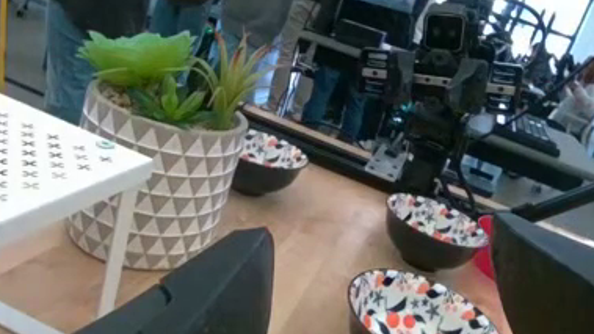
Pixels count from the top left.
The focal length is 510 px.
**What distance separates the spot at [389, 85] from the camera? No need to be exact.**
Roughly 0.56 m

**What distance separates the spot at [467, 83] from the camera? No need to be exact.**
Roughly 0.54 m

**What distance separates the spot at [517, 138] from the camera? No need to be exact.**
Roughly 1.13 m

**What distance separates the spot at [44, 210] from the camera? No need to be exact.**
Roughly 0.22 m

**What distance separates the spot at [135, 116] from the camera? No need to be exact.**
Roughly 0.37 m

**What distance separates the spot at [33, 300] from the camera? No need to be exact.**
Roughly 0.35 m

